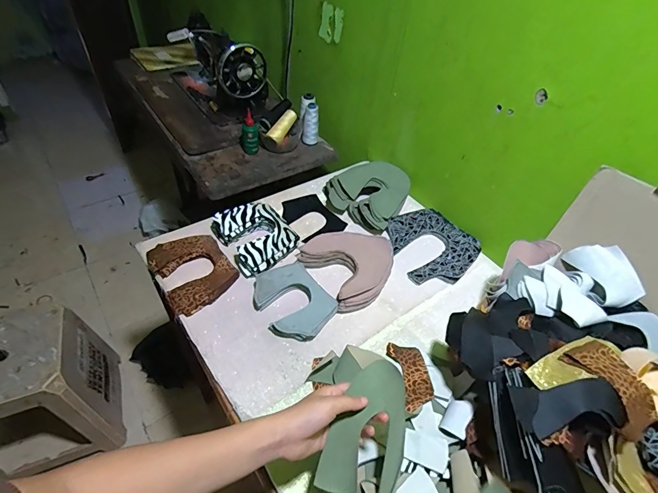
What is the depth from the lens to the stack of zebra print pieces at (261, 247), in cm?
77.0
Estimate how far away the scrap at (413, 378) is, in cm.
60.6
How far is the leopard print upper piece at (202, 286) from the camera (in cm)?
72.0
